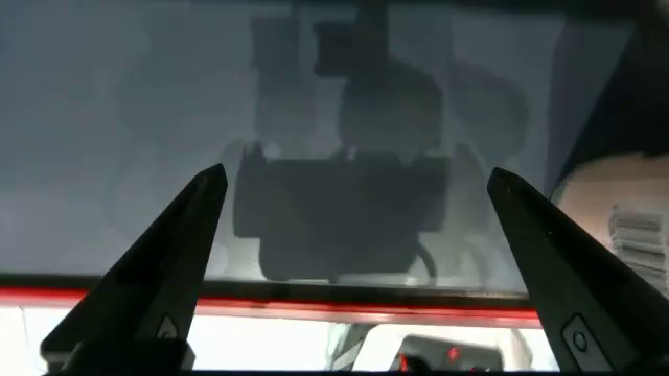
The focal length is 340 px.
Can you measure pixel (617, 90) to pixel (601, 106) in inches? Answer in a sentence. My estimate is 0.4 in.
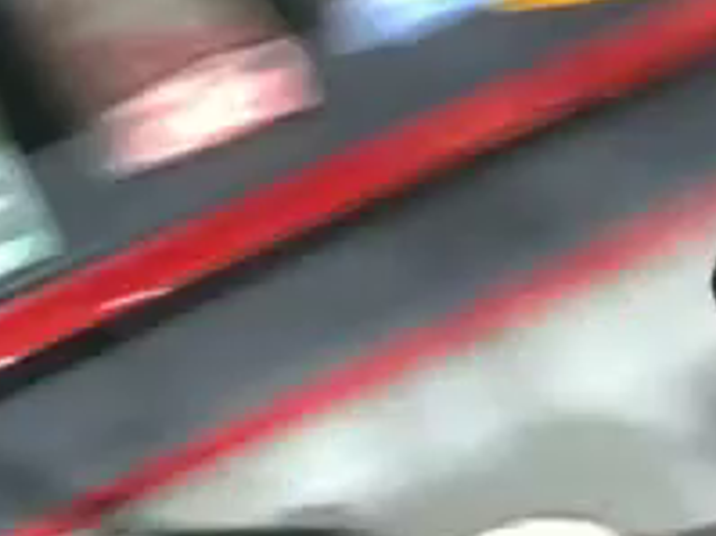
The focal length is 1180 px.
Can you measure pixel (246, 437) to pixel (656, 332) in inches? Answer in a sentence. My estimate is 20.5 in.
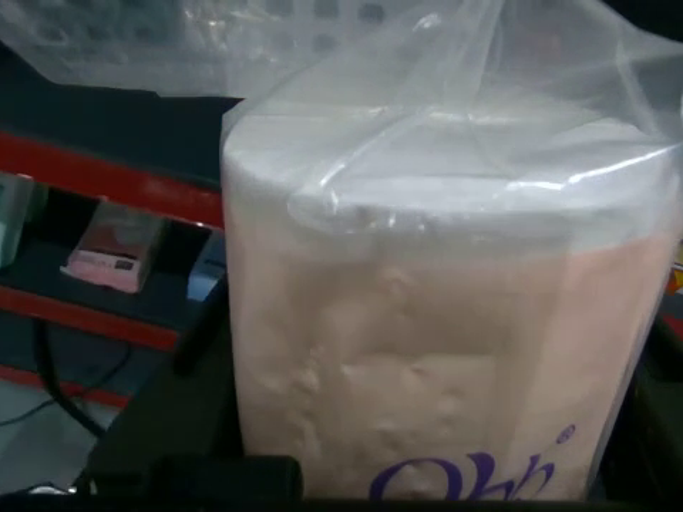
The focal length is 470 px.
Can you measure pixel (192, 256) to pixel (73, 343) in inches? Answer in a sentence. My estimate is 18.3 in.
